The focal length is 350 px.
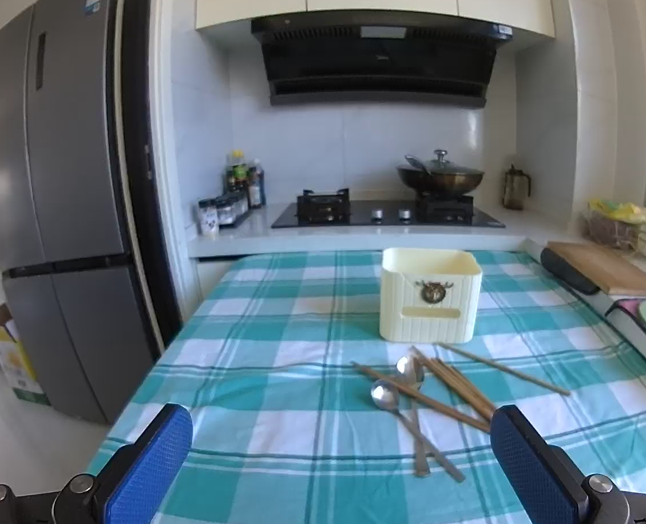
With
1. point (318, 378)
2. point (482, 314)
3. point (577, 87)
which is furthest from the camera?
point (577, 87)

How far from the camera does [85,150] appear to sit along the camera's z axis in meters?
0.880

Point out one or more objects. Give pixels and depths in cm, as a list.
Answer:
- fridge [50, 272]: 103.7 cm
- teal checked tablecloth [285, 443]: 37.2 cm
- cream utensil holder [431, 295]: 52.5 cm

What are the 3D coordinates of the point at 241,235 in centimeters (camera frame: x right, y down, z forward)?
(-24.7, -8.4, 105.2)

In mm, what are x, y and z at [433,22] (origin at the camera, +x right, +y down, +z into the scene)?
(349, -819, 945)

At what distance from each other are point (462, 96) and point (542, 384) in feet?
4.041

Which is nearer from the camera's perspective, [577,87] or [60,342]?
[577,87]

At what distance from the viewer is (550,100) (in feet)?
3.383

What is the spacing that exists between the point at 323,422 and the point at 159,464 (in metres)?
0.357

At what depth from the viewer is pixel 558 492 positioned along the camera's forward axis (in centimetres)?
5.5

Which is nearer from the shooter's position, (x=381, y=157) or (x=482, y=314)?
(x=482, y=314)

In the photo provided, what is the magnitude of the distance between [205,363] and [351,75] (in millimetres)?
1161

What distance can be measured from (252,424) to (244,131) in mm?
1336

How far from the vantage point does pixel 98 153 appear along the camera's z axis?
88.2cm

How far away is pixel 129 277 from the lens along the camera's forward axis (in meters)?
1.004

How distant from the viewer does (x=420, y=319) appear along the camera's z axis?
1.791 ft

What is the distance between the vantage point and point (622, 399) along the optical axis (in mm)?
357

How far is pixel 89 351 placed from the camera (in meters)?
1.128
